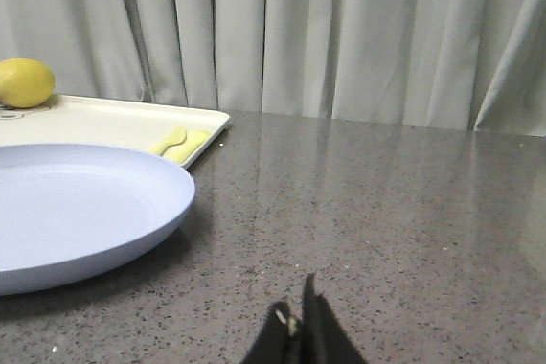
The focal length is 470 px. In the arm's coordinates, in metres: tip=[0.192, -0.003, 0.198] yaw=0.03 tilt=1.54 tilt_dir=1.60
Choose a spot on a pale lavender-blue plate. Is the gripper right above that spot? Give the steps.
Pale lavender-blue plate: pixel (69, 214)
Going straight down, the gripper lands: below the picture
Error right in the picture ~ -0.176 m
Error up in the picture ~ 0.243 m
Picture right, in the arm's axes = (cos(yaw), sin(yaw)) = (cos(0.03), sin(0.03)) = (1.000, 0.030)
Picture up, in the arm's axes = (-sin(yaw), cos(yaw)) = (-0.030, 1.000)
Move = error right * picture right + error up * picture up = -0.176 * (1.000, 0.030) + 0.243 * (-0.030, 1.000) = (-0.183, 0.238) m
Goal = tip + move = (0.192, -0.003) + (-0.183, 0.238) = (0.009, 0.235) m
Length of the move = sqrt((-0.183)**2 + 0.238**2) = 0.300 m
Lined up (within 0.02 m)? 0.300 >= 0.02, so no
